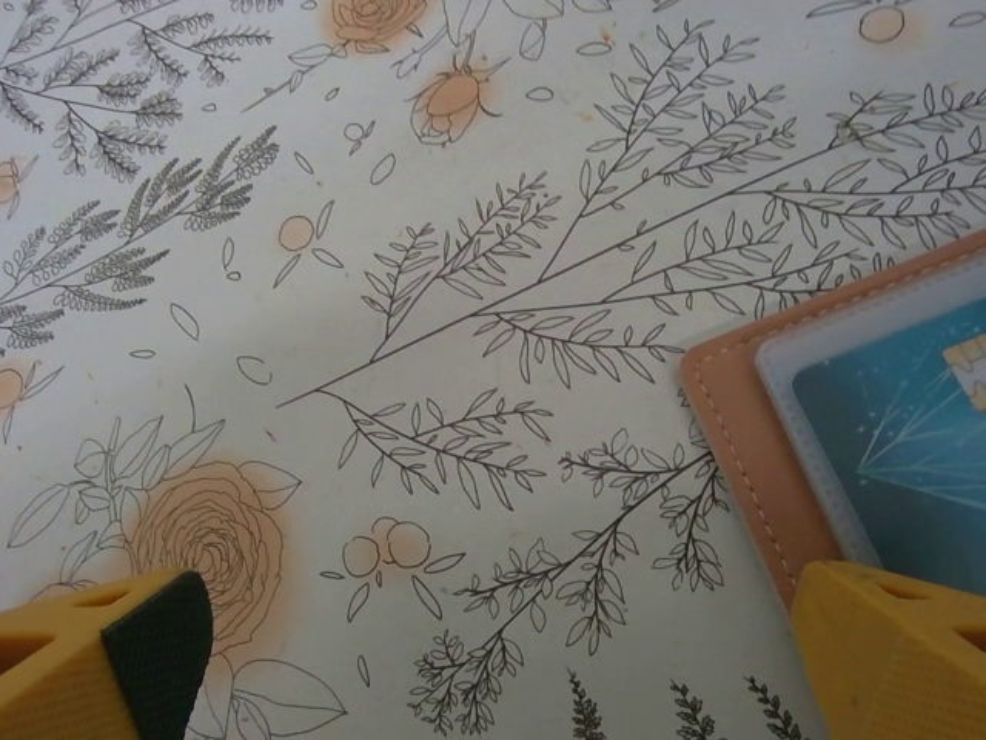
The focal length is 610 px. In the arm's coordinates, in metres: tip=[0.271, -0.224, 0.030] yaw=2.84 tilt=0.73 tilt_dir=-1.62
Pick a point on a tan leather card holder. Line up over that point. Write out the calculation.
Tan leather card holder: at (727, 393)
Where the gripper would land: (526, 583)
Gap right in the image ≈ 0.040 m
Gap up in the image ≈ 0.034 m
Image right, in the arm's axes = (cos(yaw), sin(yaw)) = (cos(2.84), sin(2.84)) = (-0.955, 0.297)
Image up, in the arm's axes = (-sin(yaw), cos(yaw)) = (-0.297, -0.955)
Move = gap right × image right + gap up × image up = 0.040 × (-0.955, 0.297) + 0.034 × (-0.297, -0.955) = (-0.048, -0.021) m
Target = tip + move = (0.271, -0.224) + (-0.048, -0.021) = (0.223, -0.245) m
Length of the move = √((-0.048)² + (-0.021)²) = 0.052 m
Already lined up (within 0.02 m)? 0.052 ≥ 0.02, so no
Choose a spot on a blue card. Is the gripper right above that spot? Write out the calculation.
Blue card: at (895, 407)
Where the gripper would land: (526, 583)
Gap right in the image ≈ 0.064 m
Gap up in the image ≈ 0.028 m
Image right, in the arm's axes = (cos(yaw), sin(yaw)) = (cos(2.84), sin(2.84)) = (-0.955, 0.297)
Image up, in the arm's axes = (-sin(yaw), cos(yaw)) = (-0.297, -0.955)
Move = gap right × image right + gap up × image up = 0.064 × (-0.955, 0.297) + 0.028 × (-0.297, -0.955) = (-0.069, -0.008) m
Target = tip + move = (0.271, -0.224) + (-0.069, -0.008) = (0.202, -0.232) m
Length of the move = √((-0.069)² + (-0.008)²) = 0.069 m
Lined up (within 0.02 m)? 0.069 ≥ 0.02, so no
